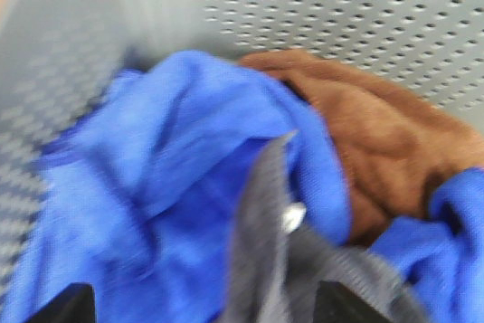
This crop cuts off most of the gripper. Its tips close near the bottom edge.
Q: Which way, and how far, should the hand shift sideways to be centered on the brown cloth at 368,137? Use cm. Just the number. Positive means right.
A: 9.6
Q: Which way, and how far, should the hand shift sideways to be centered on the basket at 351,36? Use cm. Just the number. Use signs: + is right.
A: 7.9
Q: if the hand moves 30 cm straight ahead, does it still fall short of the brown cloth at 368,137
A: No.
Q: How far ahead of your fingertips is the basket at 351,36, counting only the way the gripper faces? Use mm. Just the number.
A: 145
